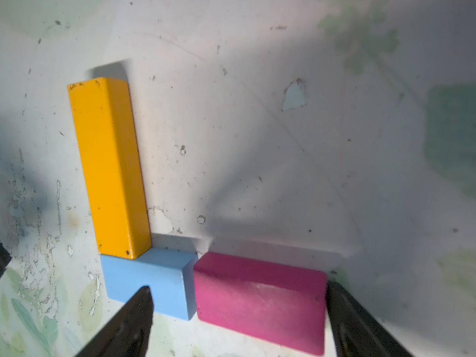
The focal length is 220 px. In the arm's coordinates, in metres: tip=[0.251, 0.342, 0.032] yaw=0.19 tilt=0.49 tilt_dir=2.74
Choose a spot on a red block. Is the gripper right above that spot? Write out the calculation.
Red block: pixel (260, 298)
Spot straight below the gripper: (237, 283)
Gap right in the image ≈ 0.011 m
Gap up in the image ≈ -0.003 m
Image right, in the arm's axes = (cos(yaw), sin(yaw)) = (cos(0.19), sin(0.19)) = (0.982, 0.189)
Image up, in the arm's axes = (-sin(yaw), cos(yaw)) = (-0.189, 0.982)
Move = gap right × image right + gap up × image up = 0.011 × (0.982, 0.189) + (-0.003) × (-0.189, 0.982) = (0.011, -0.001) m
New position = tip + move = (0.251, 0.342) + (0.011, -0.001) = (0.262, 0.341) m
Distance to move = √(0.011² + (-0.001)²) = 0.011 m
Lined up (within 0.02 m)? 0.011 < 0.02, so yes
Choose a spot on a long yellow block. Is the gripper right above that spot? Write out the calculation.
Long yellow block: pixel (98, 97)
Spot straight below the gripper: (237, 283)
Gap right in the image ≈ -0.074 m
Gap up in the image ≈ 0.077 m
Image right, in the arm's axes = (cos(yaw), sin(yaw)) = (cos(0.19), sin(0.19)) = (0.982, 0.189)
Image up, in the arm's axes = (-sin(yaw), cos(yaw)) = (-0.189, 0.982)
Move = gap right × image right + gap up × image up = -0.074 × (0.982, 0.189) + 0.077 × (-0.189, 0.982) = (-0.087, 0.062) m
New position = tip + move = (0.251, 0.342) + (-0.087, 0.062) = (0.164, 0.404) m
Distance to move = √((-0.087)² + 0.062²) = 0.107 m
Lined up (within 0.02 m)? 0.107 ≥ 0.02, so no
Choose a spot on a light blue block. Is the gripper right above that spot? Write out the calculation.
Light blue block: pixel (162, 269)
Spot straight below the gripper: (237, 283)
Gap right in the image ≈ -0.042 m
Gap up in the image ≈ -0.004 m
Image right, in the arm's axes = (cos(yaw), sin(yaw)) = (cos(0.19), sin(0.19)) = (0.982, 0.189)
Image up, in the arm's axes = (-sin(yaw), cos(yaw)) = (-0.189, 0.982)
Move = gap right × image right + gap up × image up = -0.042 × (0.982, 0.189) + (-0.004) × (-0.189, 0.982) = (-0.040, -0.012) m
New position = tip + move = (0.251, 0.342) + (-0.040, -0.012) = (0.211, 0.330) m
Distance to move = √((-0.040)² + (-0.012)²) = 0.042 m
Lined up (within 0.02 m)? 0.042 ≥ 0.02, so no
